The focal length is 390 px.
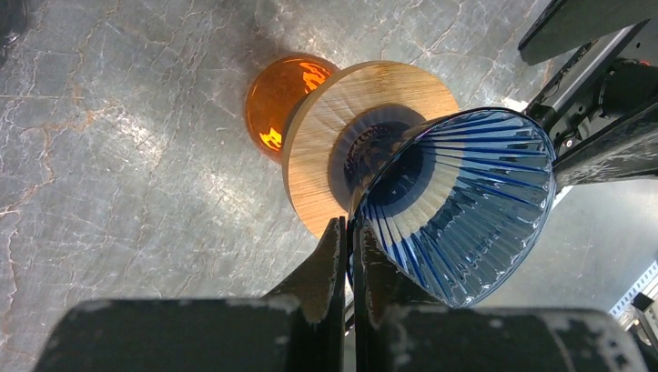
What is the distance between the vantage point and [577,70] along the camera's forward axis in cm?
41.8

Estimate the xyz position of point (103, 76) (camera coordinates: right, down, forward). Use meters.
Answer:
(-0.146, -0.071, 0.263)

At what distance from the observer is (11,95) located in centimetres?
25.0

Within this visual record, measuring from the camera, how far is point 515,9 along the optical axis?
0.35 meters

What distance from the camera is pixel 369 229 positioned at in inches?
4.96

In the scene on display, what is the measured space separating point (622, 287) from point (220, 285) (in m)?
0.68

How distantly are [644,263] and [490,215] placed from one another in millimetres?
685

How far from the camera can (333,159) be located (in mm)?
184

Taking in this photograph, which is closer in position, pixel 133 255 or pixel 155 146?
pixel 155 146

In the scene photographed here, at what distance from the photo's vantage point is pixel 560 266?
55.2cm

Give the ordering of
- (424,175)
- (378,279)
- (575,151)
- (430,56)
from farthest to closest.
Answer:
(430,56) → (424,175) → (575,151) → (378,279)

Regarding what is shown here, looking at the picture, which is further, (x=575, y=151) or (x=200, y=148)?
(x=200, y=148)

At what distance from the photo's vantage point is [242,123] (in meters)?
0.31

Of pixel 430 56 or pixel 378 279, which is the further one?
pixel 430 56

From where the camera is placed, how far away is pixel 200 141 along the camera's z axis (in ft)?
0.99

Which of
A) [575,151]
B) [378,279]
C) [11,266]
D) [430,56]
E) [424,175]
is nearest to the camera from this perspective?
[378,279]

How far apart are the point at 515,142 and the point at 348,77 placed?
76 mm

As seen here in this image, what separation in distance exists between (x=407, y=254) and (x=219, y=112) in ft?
0.61

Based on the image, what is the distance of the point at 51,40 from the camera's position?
24.6 centimetres

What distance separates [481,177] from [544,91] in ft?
1.00

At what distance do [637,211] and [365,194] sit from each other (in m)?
0.64

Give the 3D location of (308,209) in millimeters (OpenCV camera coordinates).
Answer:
(-9, 11, 191)

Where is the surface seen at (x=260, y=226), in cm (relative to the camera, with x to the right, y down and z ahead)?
(-5.9, 3.6, 35.0)
